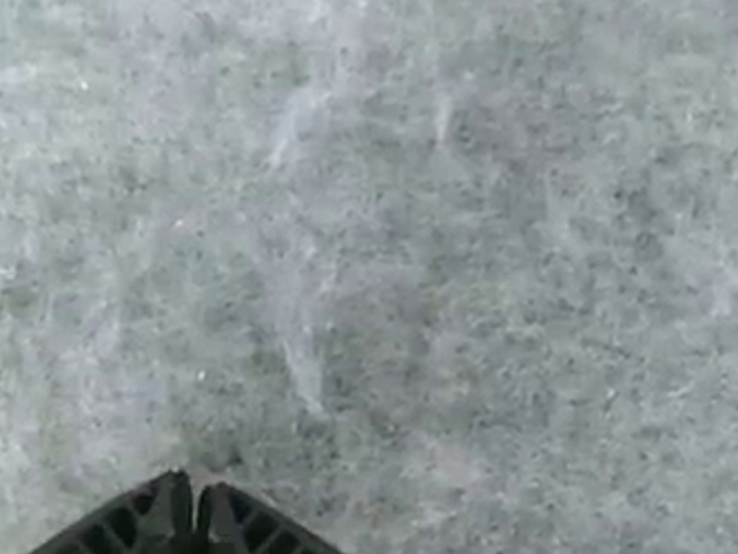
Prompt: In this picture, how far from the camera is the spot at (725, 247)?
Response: Close to 16.5 centimetres.

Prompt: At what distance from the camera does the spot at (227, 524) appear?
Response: Close to 11.8 centimetres.

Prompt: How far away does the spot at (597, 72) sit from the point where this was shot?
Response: 16.2 centimetres.

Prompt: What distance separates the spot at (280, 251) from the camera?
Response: That's 14.9 centimetres.

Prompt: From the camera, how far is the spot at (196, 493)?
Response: That's 14.3 centimetres.

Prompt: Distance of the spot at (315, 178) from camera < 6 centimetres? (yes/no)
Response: No.

